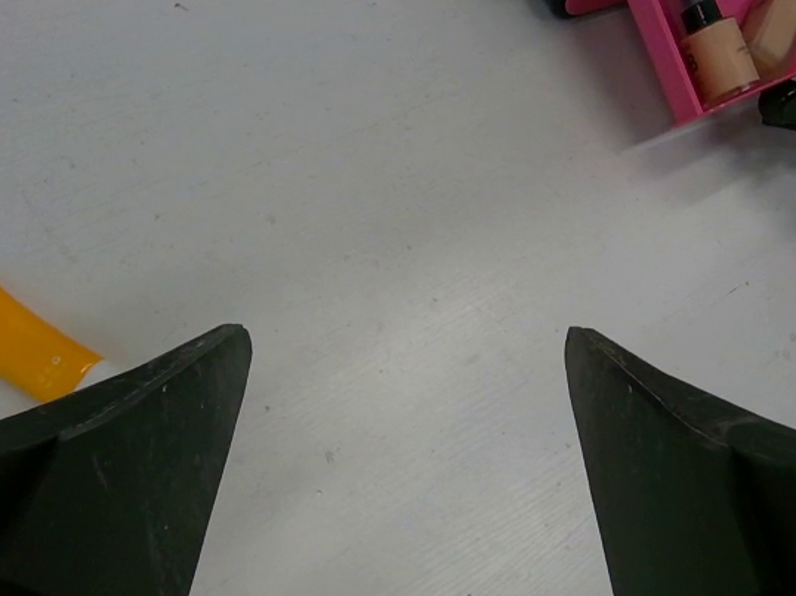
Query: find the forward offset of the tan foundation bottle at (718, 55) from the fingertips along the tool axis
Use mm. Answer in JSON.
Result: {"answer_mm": 278}
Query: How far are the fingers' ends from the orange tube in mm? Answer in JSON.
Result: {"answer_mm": 272}
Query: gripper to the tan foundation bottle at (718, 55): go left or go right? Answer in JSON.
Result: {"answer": "right"}
